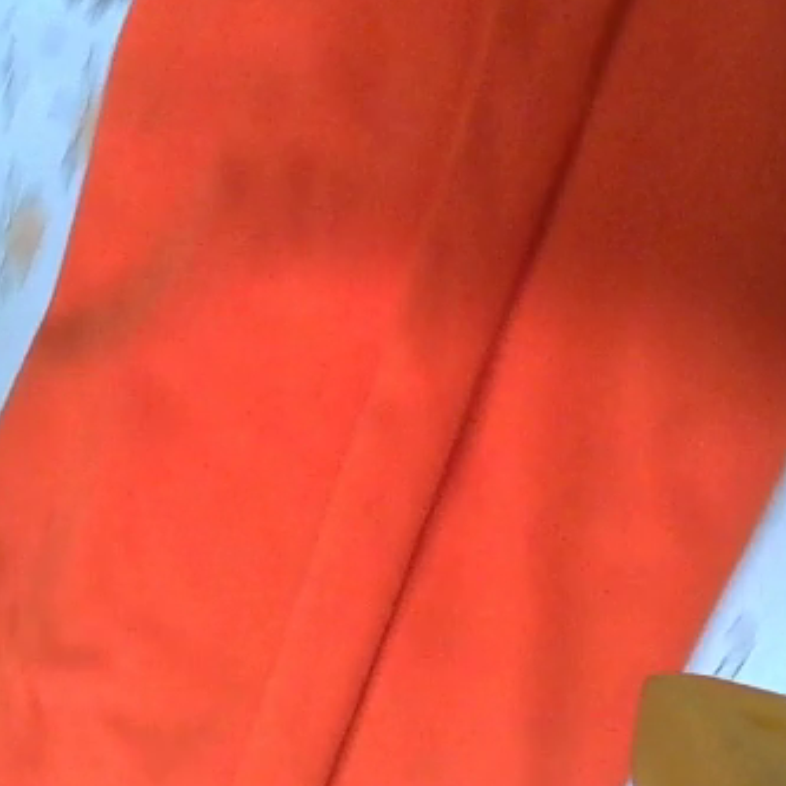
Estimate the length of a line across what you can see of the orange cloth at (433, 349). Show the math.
Physical size ~ 16.1 cm
Endpoints: (77, 226), (779, 470)
Apparent size = sqrt((779 - 77)**2 + (470 - 226)**2) = 743 px
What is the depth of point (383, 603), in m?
0.184
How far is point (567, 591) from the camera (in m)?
0.170
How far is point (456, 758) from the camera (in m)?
0.174
